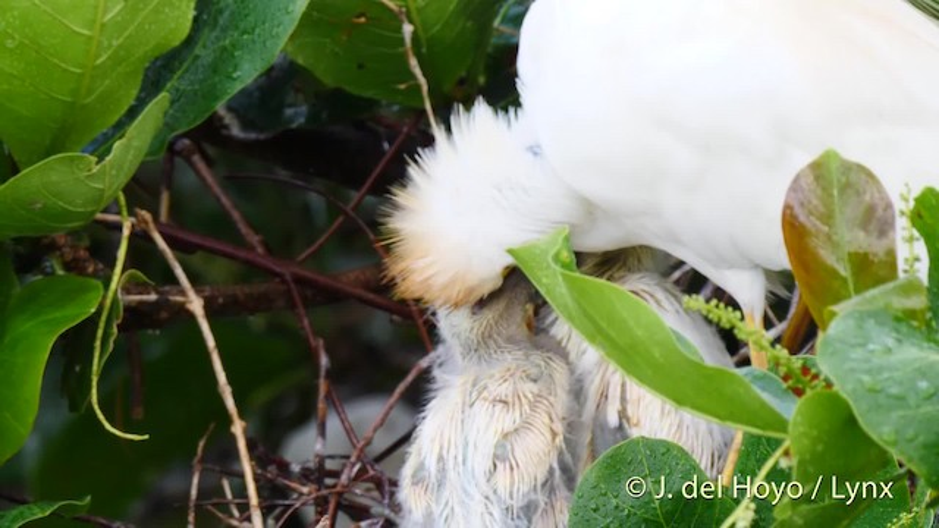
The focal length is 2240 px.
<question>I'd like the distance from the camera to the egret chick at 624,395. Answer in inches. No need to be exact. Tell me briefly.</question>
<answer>About 39 inches.</answer>
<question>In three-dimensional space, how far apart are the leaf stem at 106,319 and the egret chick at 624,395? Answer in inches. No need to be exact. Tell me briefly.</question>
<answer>~9 inches</answer>
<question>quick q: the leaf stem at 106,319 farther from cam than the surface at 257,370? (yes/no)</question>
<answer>No.</answer>
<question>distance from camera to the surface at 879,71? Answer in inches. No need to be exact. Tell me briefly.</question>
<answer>Looks like 37 inches.</answer>
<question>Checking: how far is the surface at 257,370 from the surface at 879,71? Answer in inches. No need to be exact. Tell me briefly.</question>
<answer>Just about 22 inches.</answer>
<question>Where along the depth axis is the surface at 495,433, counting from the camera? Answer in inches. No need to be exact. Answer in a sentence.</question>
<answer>It's about 39 inches away.</answer>
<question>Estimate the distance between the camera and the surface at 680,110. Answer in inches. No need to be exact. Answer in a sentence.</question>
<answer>It's 37 inches away.</answer>
